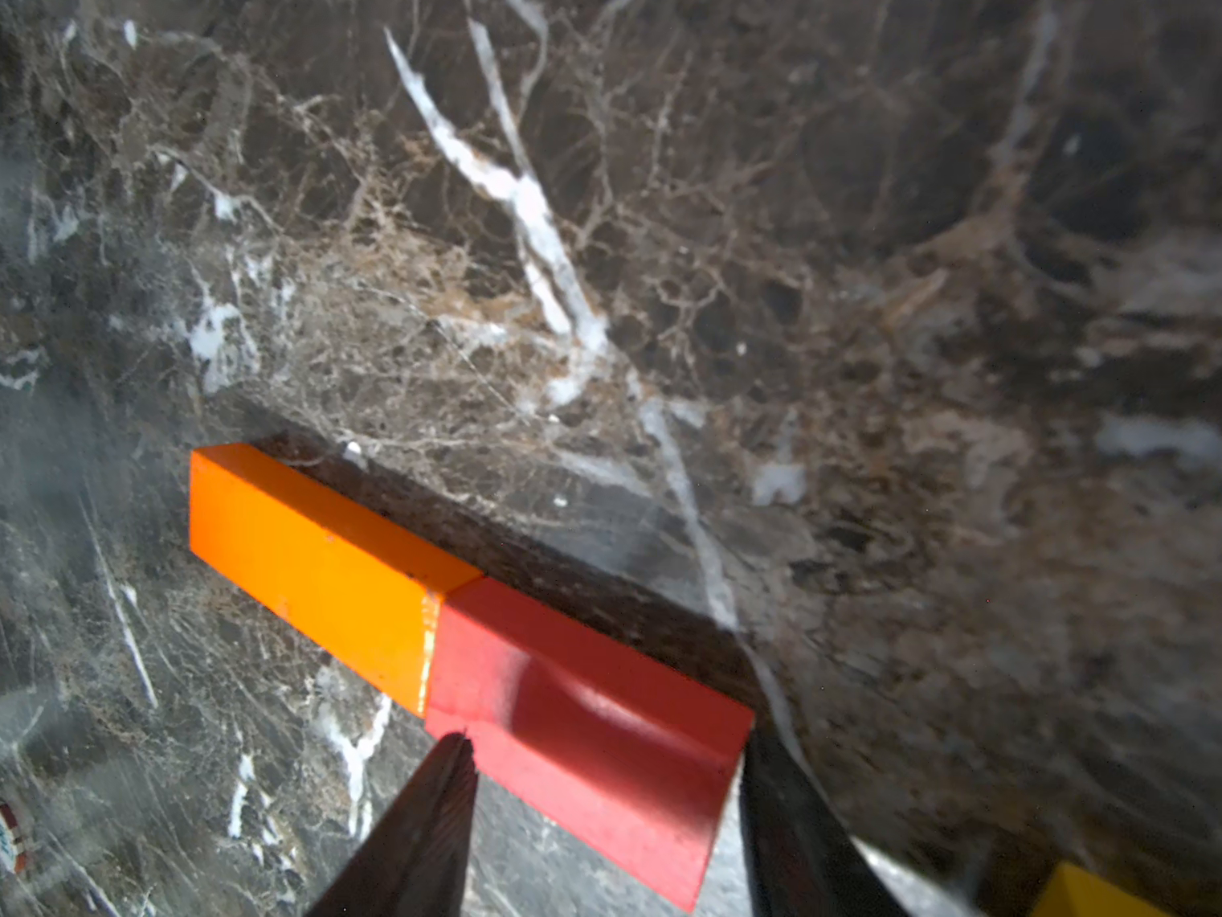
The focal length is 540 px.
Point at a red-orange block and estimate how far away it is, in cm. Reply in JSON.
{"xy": [598, 734], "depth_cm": 9.3}
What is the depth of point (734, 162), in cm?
8.5
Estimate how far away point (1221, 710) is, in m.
0.067
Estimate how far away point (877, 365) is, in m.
0.080
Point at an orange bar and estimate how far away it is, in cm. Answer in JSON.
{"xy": [341, 570], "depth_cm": 12.0}
